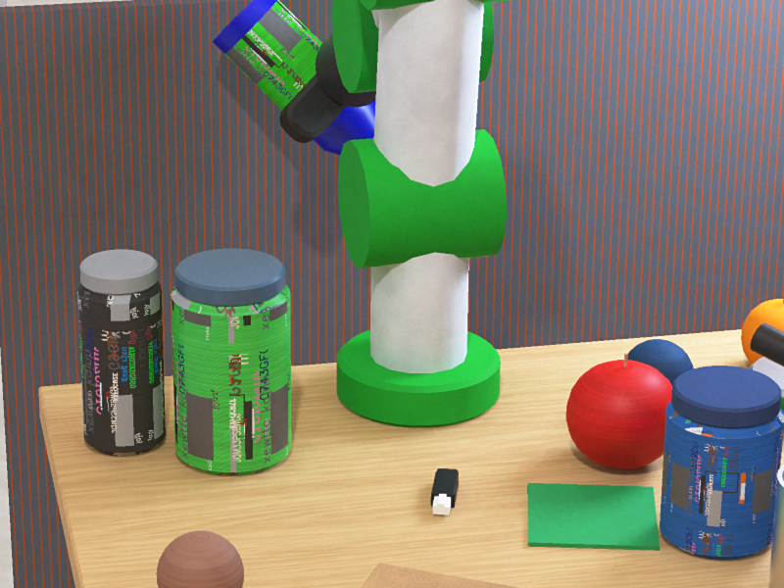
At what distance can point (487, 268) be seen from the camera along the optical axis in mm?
2356

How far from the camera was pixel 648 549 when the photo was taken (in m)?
1.701

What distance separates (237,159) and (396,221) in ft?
1.541

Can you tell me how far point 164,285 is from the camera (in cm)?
229.1

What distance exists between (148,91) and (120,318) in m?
0.482

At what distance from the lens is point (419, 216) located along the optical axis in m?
1.822

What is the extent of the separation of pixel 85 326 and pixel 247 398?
0.130 meters

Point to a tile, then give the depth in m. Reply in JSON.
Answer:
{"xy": [592, 516], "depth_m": 1.739}

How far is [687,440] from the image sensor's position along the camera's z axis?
166.1 cm

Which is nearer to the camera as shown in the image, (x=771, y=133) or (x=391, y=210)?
(x=391, y=210)

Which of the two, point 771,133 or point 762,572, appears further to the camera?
point 771,133

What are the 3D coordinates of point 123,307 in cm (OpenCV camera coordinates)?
(-19.2, 0.9, 177.5)

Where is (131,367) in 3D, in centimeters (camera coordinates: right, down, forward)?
(-18.8, 5.4, 179.5)

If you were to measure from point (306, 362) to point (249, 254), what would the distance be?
1.836ft

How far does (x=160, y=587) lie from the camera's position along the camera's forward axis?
1594 millimetres

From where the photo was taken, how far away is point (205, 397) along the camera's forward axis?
5.816 ft

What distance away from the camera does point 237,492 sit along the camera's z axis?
1.776 metres
